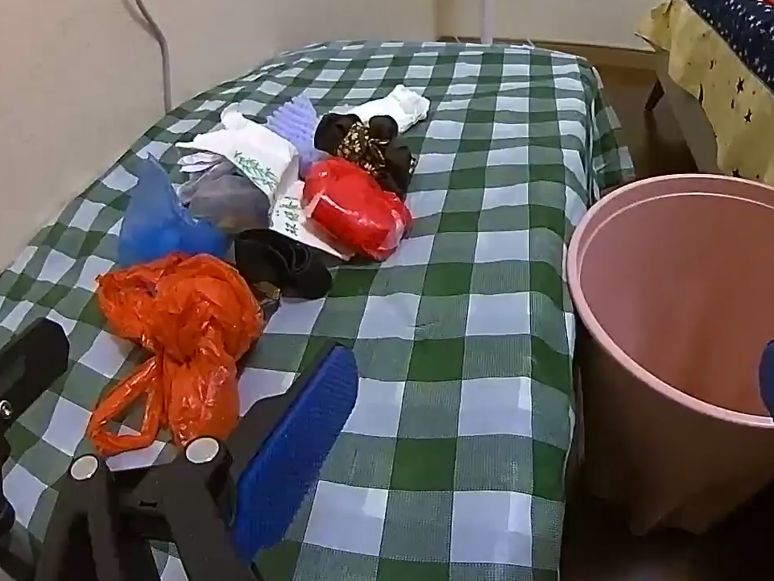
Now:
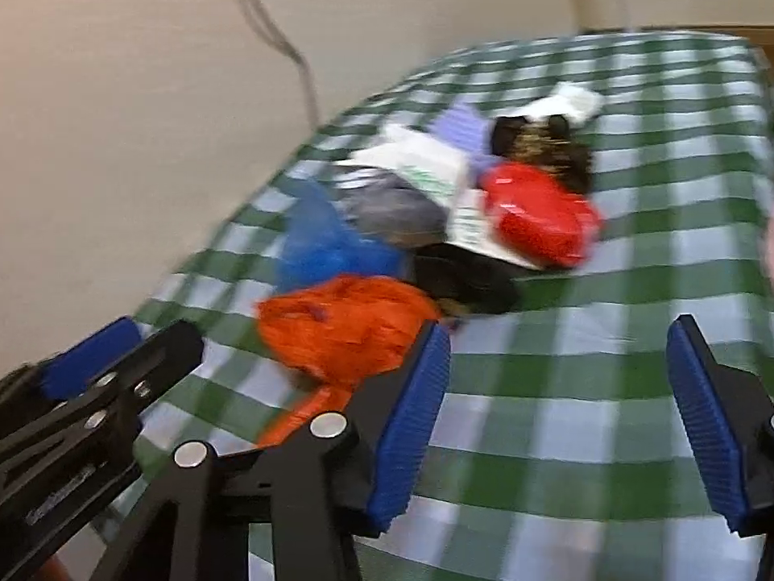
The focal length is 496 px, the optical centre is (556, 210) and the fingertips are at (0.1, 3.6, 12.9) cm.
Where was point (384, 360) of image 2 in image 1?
[203, 332]
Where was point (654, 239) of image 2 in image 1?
[459, 238]
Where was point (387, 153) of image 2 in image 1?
[224, 140]
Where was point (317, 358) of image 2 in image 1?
[146, 329]
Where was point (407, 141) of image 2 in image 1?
[244, 130]
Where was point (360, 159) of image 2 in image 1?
[200, 143]
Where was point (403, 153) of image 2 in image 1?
[239, 141]
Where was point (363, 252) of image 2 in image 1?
[194, 233]
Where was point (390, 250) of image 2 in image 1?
[217, 232]
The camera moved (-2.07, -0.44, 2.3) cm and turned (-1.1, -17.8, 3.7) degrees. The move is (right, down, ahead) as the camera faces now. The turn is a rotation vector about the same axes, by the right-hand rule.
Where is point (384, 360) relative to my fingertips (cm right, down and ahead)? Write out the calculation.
In image 1: (203, 332)
Lens distortion: too large to triangulate
Depth by eye ≈ 19.3 cm
Right of the camera ≈ -7.2 cm
Down from the camera ≈ 6.3 cm
Offset = (right, down, depth) - fingertips = (-7.2, 6.3, 19.3) - (0.1, 3.6, 12.9) = (-7.3, 2.7, 6.4) cm
Between the fingers? no
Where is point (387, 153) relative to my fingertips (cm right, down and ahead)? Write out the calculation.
In image 1: (224, 140)
Lens distortion: too large to triangulate
Depth by eye ≈ 27.1 cm
Right of the camera ≈ -9.7 cm
Down from the camera ≈ -3.3 cm
Offset = (right, down, depth) - fingertips = (-9.7, -3.3, 27.1) - (0.1, 3.6, 12.9) = (-9.8, -6.9, 14.2) cm
Between the fingers? no
